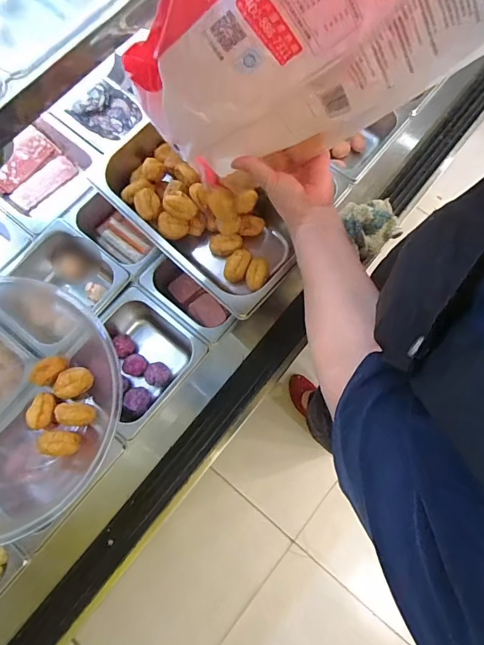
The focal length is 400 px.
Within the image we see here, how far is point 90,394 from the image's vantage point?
0.556 meters

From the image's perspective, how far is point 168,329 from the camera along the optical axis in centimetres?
64.1

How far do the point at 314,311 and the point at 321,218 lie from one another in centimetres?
11.2

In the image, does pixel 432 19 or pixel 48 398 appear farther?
pixel 48 398

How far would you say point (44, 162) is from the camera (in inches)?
28.69

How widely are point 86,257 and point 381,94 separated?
1.588ft

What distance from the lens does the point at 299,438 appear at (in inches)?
51.66

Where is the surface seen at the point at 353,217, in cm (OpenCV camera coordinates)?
(16.3, -15.3, 58.0)

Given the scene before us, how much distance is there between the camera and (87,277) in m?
0.645

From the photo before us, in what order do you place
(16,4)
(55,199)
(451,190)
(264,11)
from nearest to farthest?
(264,11) → (16,4) → (55,199) → (451,190)

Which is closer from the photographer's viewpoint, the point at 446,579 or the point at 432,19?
the point at 446,579

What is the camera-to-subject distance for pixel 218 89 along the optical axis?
328 mm

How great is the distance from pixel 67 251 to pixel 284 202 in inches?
14.79

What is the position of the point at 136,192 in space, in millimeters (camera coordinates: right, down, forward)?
(-157, -194, 591)

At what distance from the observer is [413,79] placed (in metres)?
0.359

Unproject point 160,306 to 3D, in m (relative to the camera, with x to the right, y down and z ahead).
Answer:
(-0.123, -0.024, 0.597)

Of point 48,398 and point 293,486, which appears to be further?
point 293,486

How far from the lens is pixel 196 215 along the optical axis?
57.3cm

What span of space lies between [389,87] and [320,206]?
0.419 feet

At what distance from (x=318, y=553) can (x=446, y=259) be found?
1.257 meters

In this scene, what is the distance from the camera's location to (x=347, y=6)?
0.281m

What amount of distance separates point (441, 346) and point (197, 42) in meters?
0.277

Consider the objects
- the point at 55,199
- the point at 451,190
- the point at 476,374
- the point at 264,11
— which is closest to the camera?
the point at 476,374
